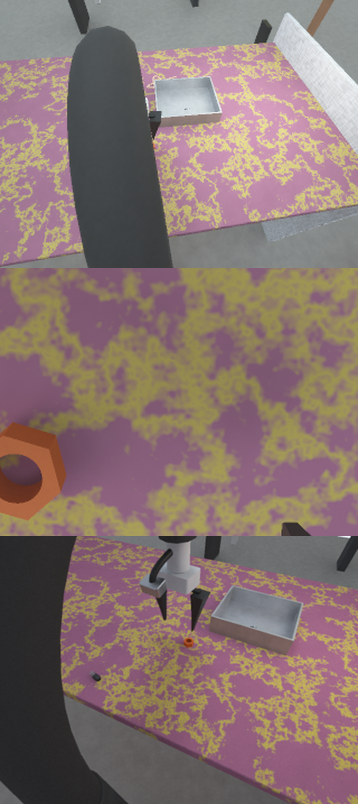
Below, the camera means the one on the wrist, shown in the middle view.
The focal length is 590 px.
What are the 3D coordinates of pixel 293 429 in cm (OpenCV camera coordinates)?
(3.8, 0.9, 19.9)

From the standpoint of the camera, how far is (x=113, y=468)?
20.0 centimetres

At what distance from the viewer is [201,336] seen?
0.189 metres

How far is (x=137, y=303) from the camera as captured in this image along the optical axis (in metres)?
0.185

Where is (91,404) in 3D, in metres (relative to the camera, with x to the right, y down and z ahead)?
(-0.029, 0.001, 0.194)

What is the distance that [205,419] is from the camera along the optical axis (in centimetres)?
19.7

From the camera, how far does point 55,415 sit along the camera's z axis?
0.194m

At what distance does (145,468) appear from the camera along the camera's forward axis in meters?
0.201

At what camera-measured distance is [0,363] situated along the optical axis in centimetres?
18.8

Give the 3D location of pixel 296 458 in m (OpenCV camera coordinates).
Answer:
(0.039, 0.019, 0.202)

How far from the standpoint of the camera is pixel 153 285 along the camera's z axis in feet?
0.602

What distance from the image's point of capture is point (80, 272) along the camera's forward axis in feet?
0.595
